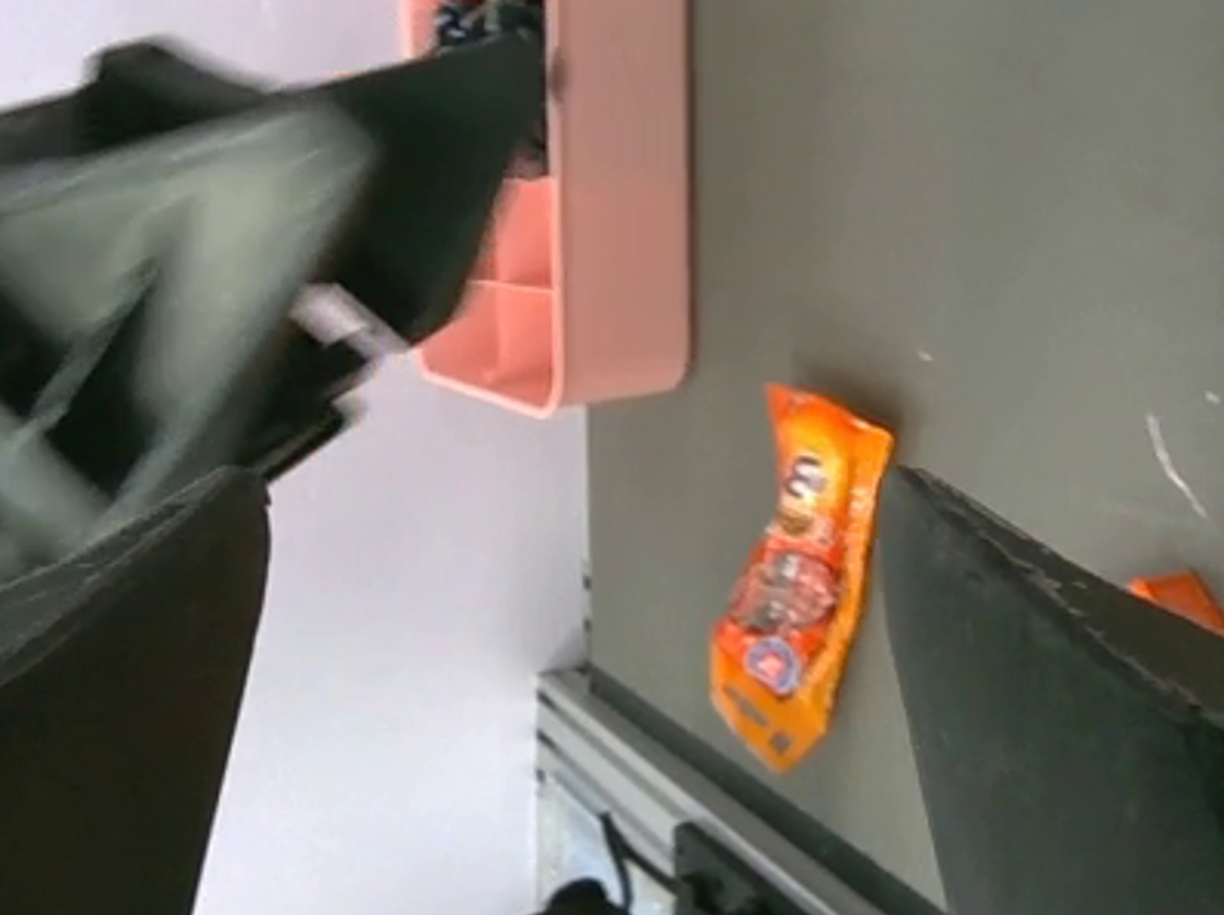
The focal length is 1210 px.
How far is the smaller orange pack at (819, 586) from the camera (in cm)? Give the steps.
Actual size ~ 5.4 cm
Opposite edges: (746, 570), (864, 596)
Size in the image = sqrt((864 - 746)**2 + (596 - 570)**2) = 121 px
Distance from the camera = focal length * actual size / size in the image = 1210 * 5.4 / 121 = 54.0 cm
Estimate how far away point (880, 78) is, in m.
0.499
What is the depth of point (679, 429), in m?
0.662
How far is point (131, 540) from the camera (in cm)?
11.4
